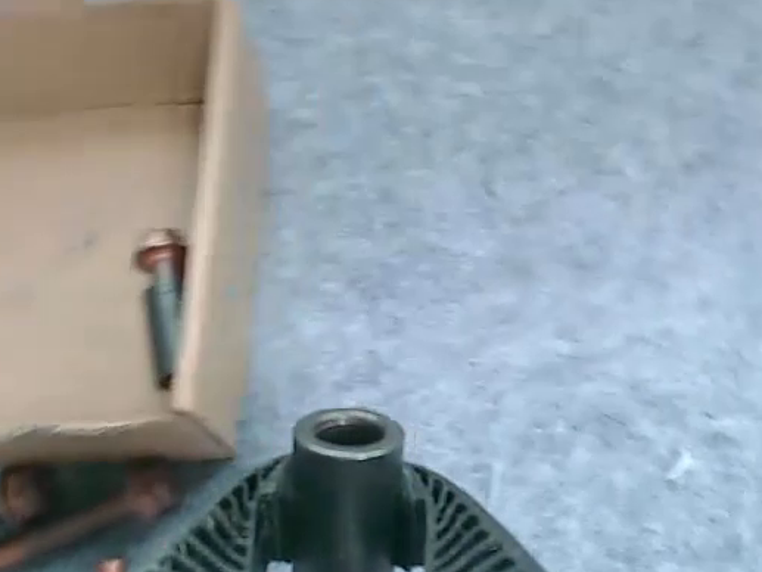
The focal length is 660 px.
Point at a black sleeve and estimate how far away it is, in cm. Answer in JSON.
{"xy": [344, 546], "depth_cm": 11.0}
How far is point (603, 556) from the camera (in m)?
0.203
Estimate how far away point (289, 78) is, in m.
0.286
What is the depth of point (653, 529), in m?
0.205
